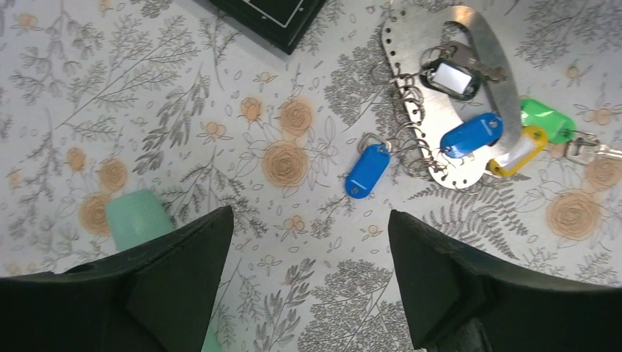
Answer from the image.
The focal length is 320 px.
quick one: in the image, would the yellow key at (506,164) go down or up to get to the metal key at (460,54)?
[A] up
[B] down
[A] up
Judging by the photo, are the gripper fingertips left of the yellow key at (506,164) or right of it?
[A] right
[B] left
[B] left
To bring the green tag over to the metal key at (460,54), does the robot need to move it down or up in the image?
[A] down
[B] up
[B] up
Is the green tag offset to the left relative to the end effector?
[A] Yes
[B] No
[B] No
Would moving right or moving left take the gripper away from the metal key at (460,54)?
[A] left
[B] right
[A] left
